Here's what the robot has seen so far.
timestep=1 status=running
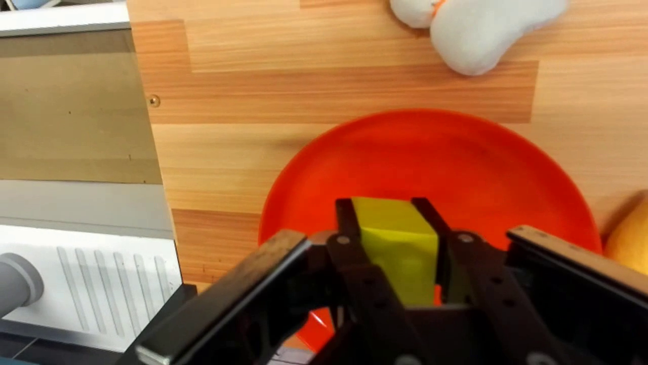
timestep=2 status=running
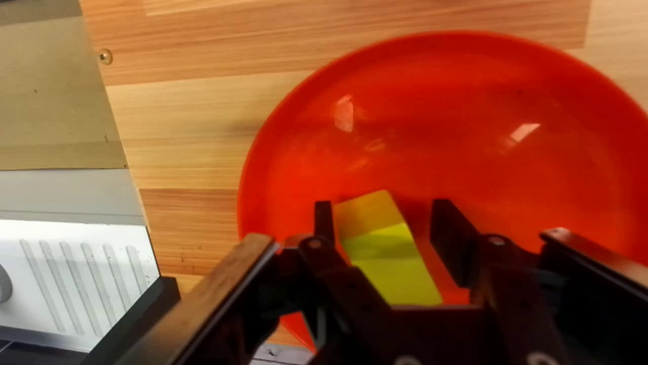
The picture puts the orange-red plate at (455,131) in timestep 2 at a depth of 16.3 centimetres.
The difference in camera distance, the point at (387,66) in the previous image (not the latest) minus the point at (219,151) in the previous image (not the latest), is -4.0 centimetres.
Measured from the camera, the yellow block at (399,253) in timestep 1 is 14.1 centimetres away.
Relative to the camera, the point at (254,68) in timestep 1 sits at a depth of 21.3 centimetres.
